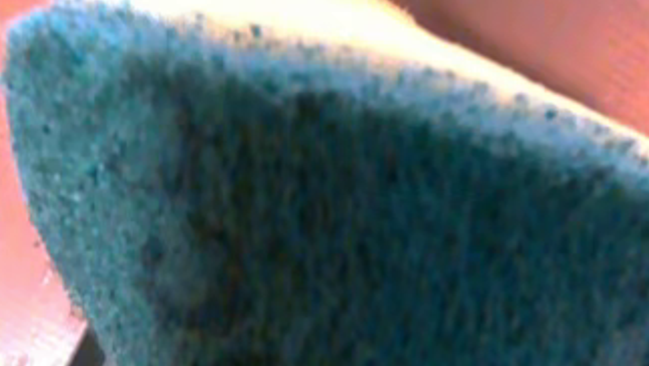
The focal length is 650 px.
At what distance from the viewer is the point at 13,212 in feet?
0.984

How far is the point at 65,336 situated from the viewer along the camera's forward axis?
0.976 feet

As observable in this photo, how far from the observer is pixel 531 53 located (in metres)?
0.324

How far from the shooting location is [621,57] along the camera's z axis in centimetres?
32.7

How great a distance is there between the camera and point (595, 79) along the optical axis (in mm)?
325

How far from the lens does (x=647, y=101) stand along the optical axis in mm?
327
